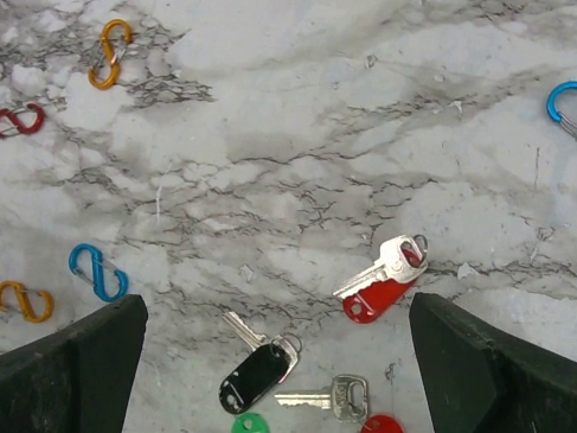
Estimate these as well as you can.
Facing the camera, which way do I nudge the black-tagged key at (x=255, y=376) so it gets nearer the red-tagged key at (x=382, y=292), my right or left?
Answer:
left
Looking from the camera, where would a wedge on the black-tagged key at (x=255, y=376) stop it from drifting sideways into the red-tagged key at (x=382, y=292), left or right?
Answer:
right
In a NumPy image array indexed as img[row, col] with row 0 at the top, is the row index of the red-tagged key at (x=382, y=292) smaller than that of the black-tagged key at (x=255, y=376)?
Answer:
yes
